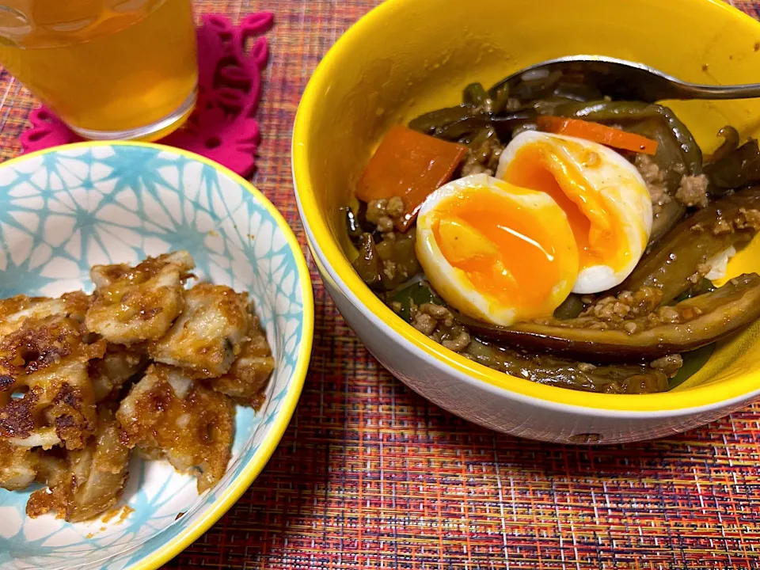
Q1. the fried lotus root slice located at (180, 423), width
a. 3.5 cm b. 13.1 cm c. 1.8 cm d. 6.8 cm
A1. a

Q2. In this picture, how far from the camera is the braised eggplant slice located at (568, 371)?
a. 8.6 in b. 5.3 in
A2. a

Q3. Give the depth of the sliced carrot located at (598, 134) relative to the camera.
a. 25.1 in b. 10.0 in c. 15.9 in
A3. b

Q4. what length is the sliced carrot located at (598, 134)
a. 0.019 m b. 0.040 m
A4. b

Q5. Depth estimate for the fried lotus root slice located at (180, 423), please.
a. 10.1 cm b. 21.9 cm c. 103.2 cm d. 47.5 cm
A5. b

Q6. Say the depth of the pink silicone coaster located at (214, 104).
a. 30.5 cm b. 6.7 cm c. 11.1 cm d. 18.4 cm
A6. a

